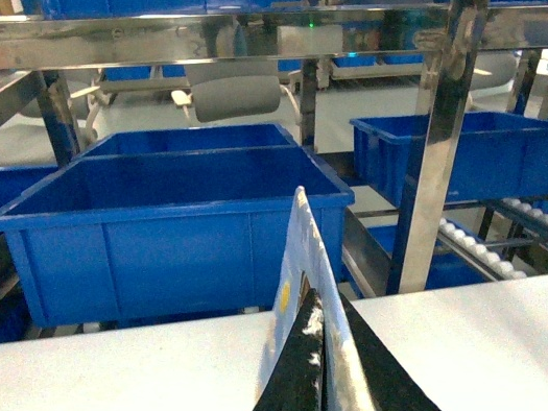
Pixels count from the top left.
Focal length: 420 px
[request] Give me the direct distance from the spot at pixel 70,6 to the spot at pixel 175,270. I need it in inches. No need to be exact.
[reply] Approx. 16 in.
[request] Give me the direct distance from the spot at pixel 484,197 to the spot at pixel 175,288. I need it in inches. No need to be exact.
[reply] Approx. 31 in.
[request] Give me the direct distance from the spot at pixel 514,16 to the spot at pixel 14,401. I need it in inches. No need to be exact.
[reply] Approx. 25 in.
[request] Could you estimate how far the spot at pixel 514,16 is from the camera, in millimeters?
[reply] Approx. 387 mm.
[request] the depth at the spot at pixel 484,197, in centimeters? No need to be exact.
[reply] Approx. 100 cm.
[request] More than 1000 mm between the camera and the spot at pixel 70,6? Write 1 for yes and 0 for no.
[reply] 0
